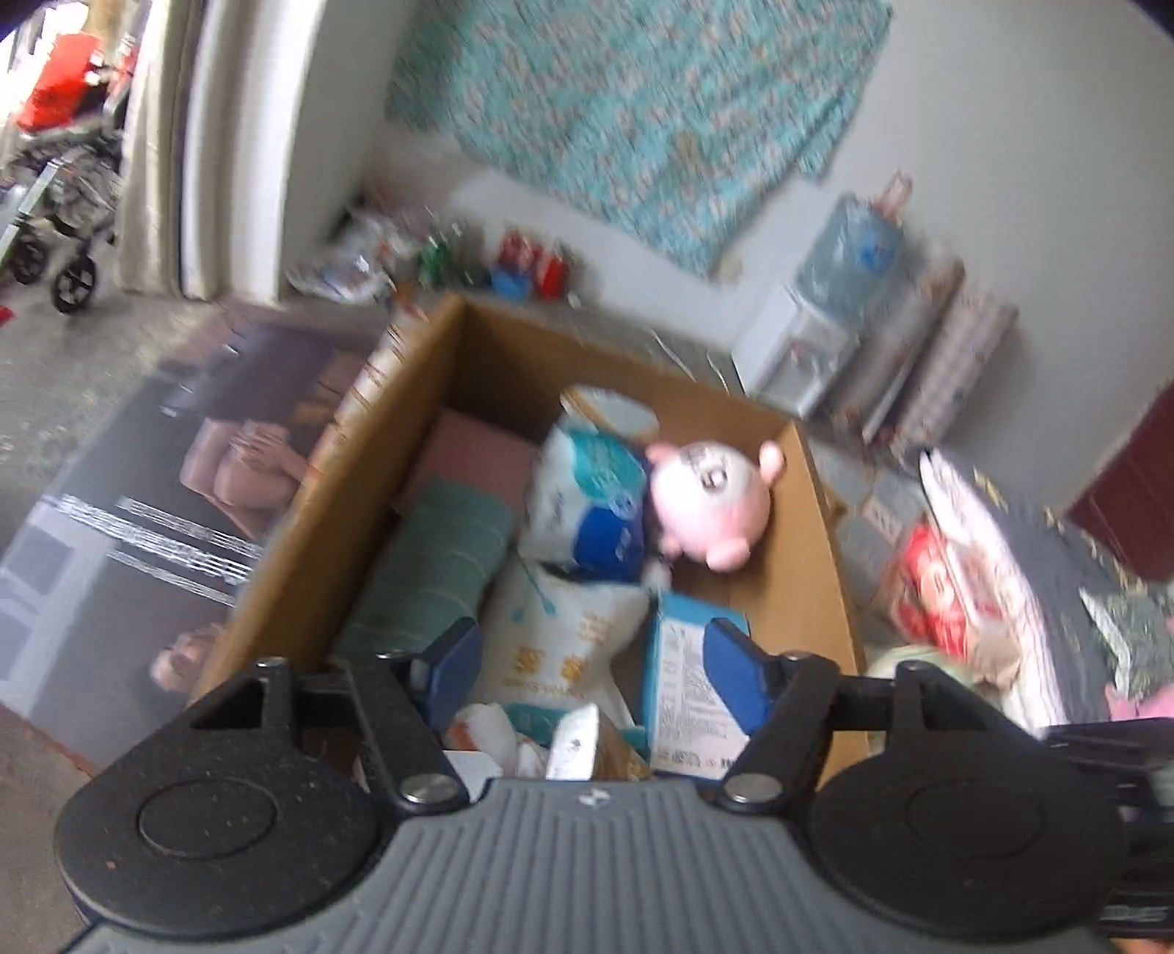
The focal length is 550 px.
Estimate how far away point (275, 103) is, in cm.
90.3
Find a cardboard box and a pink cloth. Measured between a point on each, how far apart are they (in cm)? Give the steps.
Cardboard box: pixel (483, 362), depth: about 41.4 cm
Pink cloth: pixel (467, 452), depth: about 38.2 cm
Gap across the image: about 7.3 cm
Depth gap = 41.4 - 38.2 = 3.2 cm
Distance = sqrt(gap across the image^2 + depth gap^2) = sqrt(7.3^2 + 3.2^2) = 8.0 cm
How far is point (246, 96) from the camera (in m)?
0.874
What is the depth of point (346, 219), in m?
1.505
